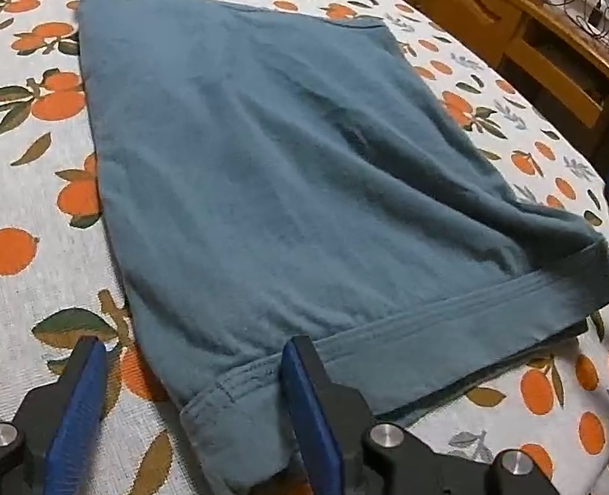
* **3D distance between pixel <392, 363> and pixel <122, 411>:** 3.2 in.
* **pixel <322, 461> distance from viewpoint:** 3.1 in.
* **spatial distance pixel <451, 342> to pixel <256, 343>:** 2.7 in.
* **depth diff pixel <451, 342> - pixel <122, 411>:** 1.5 in.
* **pixel <187, 483> or pixel <392, 363> farther away:** Pixel <392, 363>.
